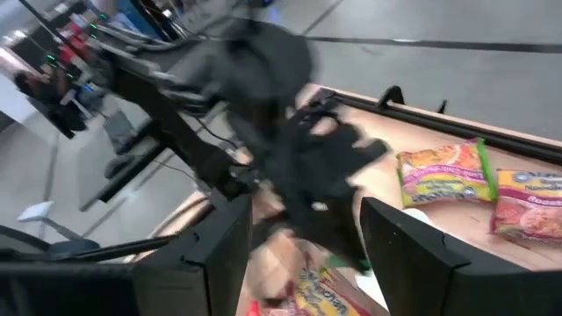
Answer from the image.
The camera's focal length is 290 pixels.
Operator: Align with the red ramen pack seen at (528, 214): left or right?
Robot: Right, I think.
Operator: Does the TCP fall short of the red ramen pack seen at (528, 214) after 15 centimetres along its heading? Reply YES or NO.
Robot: YES
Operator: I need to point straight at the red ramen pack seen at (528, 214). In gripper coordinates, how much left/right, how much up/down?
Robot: Shift 31.6 centimetres right and 14.5 centimetres down.
